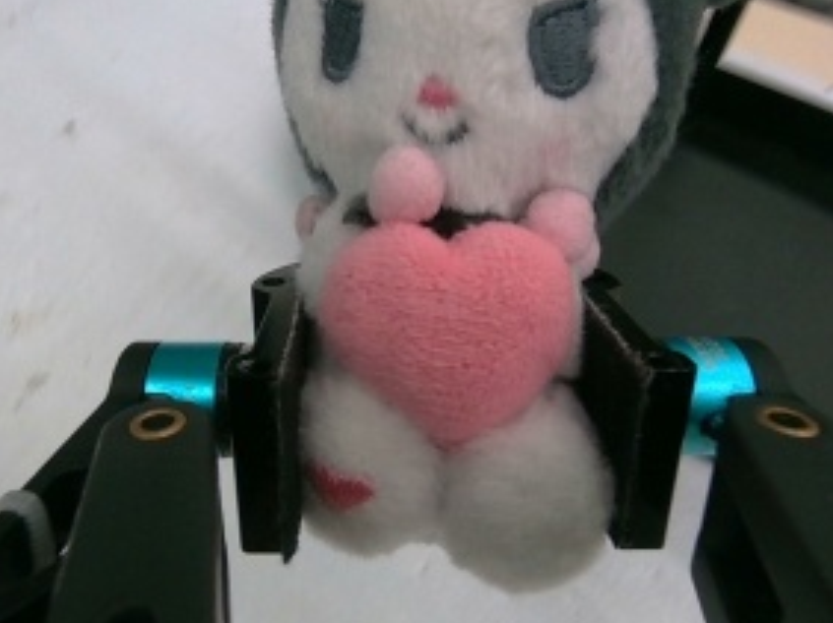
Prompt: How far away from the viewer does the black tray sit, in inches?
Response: Around 10.5 in

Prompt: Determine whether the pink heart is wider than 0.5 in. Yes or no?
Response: Yes

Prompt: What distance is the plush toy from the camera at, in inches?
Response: Around 3.0 in

